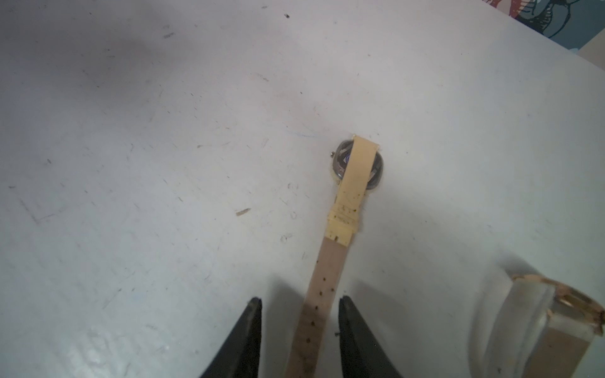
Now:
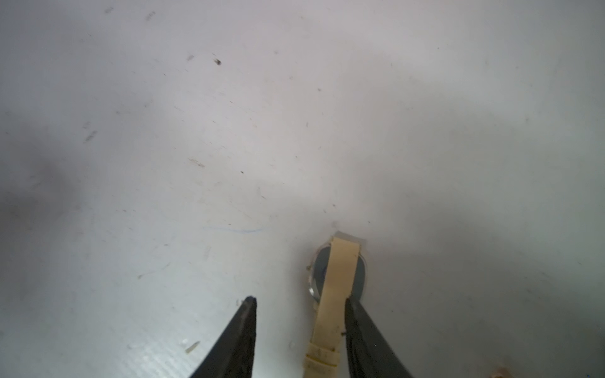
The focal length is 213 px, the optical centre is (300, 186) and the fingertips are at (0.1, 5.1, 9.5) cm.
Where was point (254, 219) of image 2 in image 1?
[308, 128]
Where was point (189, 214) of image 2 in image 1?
[252, 111]
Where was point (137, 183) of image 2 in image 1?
[207, 78]
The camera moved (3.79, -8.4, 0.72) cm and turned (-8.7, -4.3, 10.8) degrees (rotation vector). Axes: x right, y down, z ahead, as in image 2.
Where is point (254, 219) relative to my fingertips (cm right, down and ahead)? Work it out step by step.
Same point in image 1: (308, 128)
Lens distortion: small
Without the rotation = (308, 128) rotated by (8.7, 4.3, -10.8) degrees = (310, 89)
Parallax in y = 89 − 219 = -130 px
Pixels from centre = 89 − 186 = -97 px
Depth = (focal length × move down − pixels from centre × move ahead) / parallax = (213 × (-8.4) − (-97) × 0.72) / (-130) = (-1789.2 − (-69.84)) / (-130) = -1719.36 / (-130) = 13.2 cm
Right of the camera ≈ -2.9 cm
Down from the camera ≈ 1.9 cm
From the fingertips = (right, down, depth) − fingertips = (-2.9, 1.9, 13.2) − (0.1, 5.1, 9.5) = (-3.0, -3.2, 3.7) cm
Would the fingertips close on that exact spot? no
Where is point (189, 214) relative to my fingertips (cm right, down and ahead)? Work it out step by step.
Same point in image 1: (252, 111)
Lens distortion: small
Without the rotation = (252, 111) rotated by (8.7, 4.3, -10.8) degrees = (249, 84)
Parallax in y = 84 − 214 = -130 px
Pixels from centre = 84 − 186 = -102 px
Depth = (focal length × move down − pixels from centre × move ahead) / parallax = (213 × (-8.4) − (-102) × 0.72) / (-130) = (-1789.2 − (-73.44)) / (-130) = -1715.76 / (-130) = 13.2 cm
Right of the camera = (x − centre x) × depth / focal length = (189 − 300) × 13.2 / 213 = -6.9 cm
Down from the camera = (y − centre y) × depth / focal length = (214 − 186) × 13.2 / 213 = 1.7 cm
From the fingertips = (right, down, depth) − fingertips = (-6.9, 1.7, 13.2) − (0.1, 5.1, 9.5) = (-7.0, -3.4, 3.7) cm
Would the fingertips close on that exact spot? no
